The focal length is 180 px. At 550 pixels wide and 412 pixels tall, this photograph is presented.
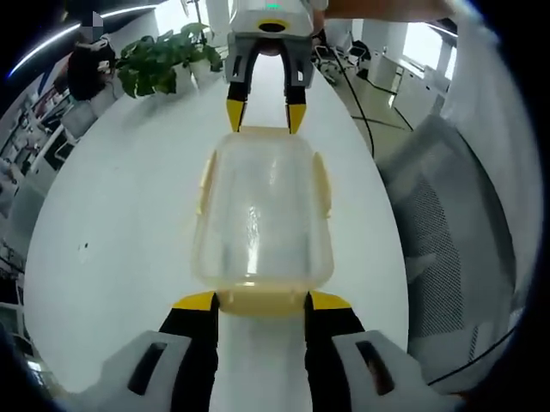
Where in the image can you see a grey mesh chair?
[447, 240]

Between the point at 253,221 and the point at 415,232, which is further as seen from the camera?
the point at 415,232

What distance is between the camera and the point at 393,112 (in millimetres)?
1985

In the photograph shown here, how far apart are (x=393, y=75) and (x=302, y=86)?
363.4 cm

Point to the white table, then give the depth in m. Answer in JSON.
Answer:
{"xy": [120, 215], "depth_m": 0.268}

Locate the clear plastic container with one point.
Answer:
(262, 215)

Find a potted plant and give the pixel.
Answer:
(159,64)

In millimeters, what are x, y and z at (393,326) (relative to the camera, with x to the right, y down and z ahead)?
(170, 165, 169)

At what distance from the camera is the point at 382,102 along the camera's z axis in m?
2.137

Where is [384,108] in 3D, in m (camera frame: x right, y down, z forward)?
(1.694, -1.489, 2.034)

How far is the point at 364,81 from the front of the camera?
102.81 inches

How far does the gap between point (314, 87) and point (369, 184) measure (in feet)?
1.387

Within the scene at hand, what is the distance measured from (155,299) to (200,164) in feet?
0.819

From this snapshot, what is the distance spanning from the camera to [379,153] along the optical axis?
1513 mm

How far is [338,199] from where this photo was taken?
0.906 ft

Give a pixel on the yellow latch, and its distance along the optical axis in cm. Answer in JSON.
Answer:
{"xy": [262, 302], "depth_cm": 10.8}

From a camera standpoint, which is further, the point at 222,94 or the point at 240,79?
the point at 222,94

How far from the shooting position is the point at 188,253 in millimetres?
234

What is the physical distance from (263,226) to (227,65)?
0.191m

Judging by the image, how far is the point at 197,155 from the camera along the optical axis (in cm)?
33.4

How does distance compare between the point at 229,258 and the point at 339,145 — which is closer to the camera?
the point at 229,258

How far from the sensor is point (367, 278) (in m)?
0.211
